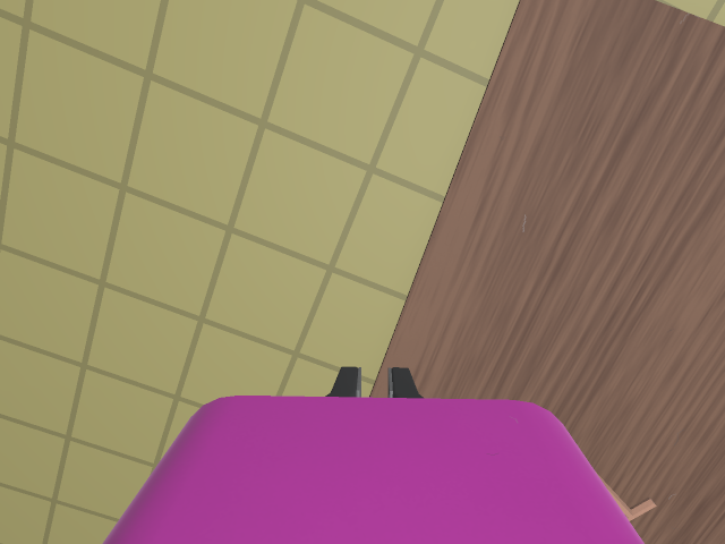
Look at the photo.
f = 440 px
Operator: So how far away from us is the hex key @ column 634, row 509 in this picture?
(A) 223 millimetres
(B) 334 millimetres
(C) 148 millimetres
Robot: A
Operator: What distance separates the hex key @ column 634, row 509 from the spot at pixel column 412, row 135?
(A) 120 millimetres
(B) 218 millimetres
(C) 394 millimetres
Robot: B
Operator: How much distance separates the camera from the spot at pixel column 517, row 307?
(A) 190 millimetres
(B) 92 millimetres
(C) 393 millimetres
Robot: A
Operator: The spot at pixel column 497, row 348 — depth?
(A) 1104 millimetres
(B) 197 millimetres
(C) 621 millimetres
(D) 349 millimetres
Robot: B
